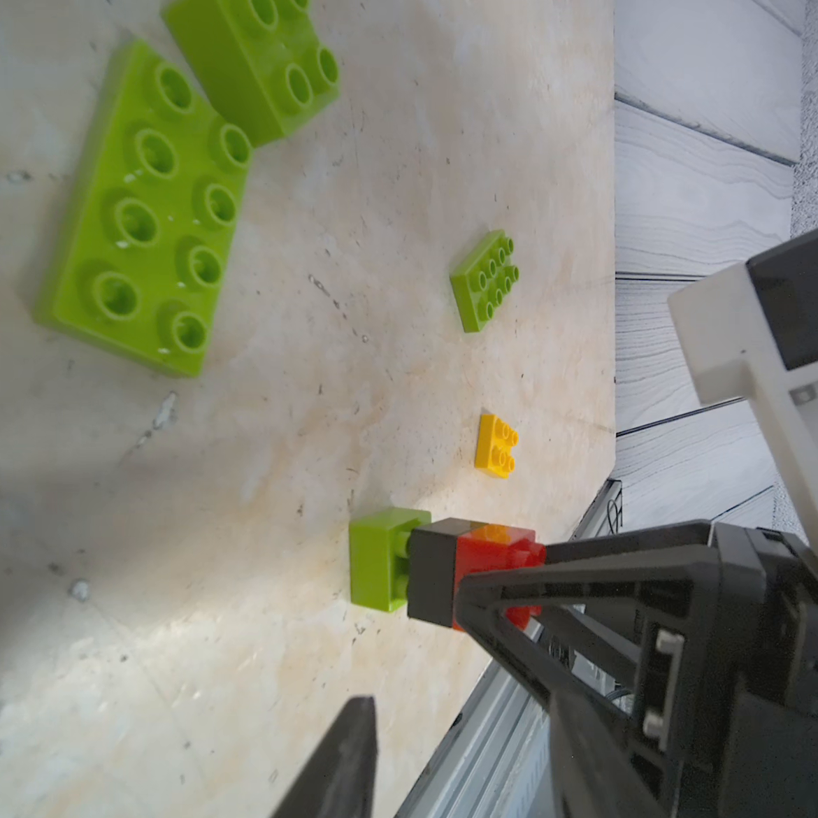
**Report the distance the small lime green lego brick at (x=486, y=275) lies ahead of the fingertips along the gripper's heading.
(1) 8 inches
(2) 5 inches**
(1)

**What's the left-right, up-down, front-back correction to get the jaws on the long lime green brick at (x=132, y=286)?
(1) right 3 inches, down 3 inches, forward 2 inches
(2) left 3 inches, down 3 inches, forward 2 inches
(3) right 3 inches, up 3 inches, forward 2 inches
(4) left 3 inches, up 3 inches, forward 2 inches**
(4)

**Which side would I find the small lime green lego brick at (x=486, y=275) on relative to my fingers, left or right?
(1) left
(2) right**
(2)

**In the wrist cam, what up/down offset separates the end effector's pointing axis from the small lime green lego brick at (x=486, y=275)?
(1) up 2 inches
(2) down 2 inches**
(1)

